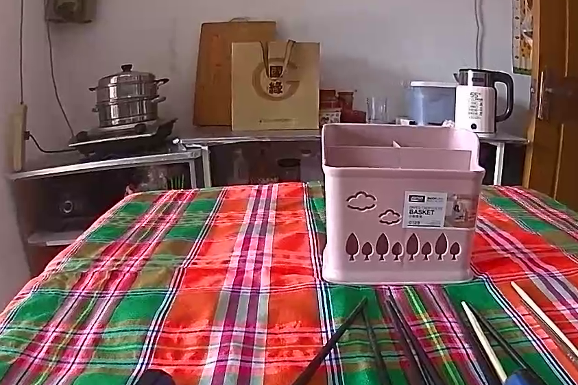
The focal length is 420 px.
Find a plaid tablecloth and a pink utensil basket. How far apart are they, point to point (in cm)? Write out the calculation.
Plaid tablecloth: at (182, 323), depth ≈ 31.7 cm
Pink utensil basket: at (400, 213), depth ≈ 37.3 cm
Difference in the image plane ≈ 20.1 cm
Depth difference = 37.3 − 31.7 = 5.6 cm
Distance = √(difference in the image plane² + depth difference²) = √(20.1² + 5.6²) = 20.9 cm
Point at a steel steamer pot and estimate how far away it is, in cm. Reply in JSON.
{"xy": [127, 96], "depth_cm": 125.4}
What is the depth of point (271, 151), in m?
1.59
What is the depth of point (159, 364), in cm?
27.3
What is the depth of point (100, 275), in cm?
38.6
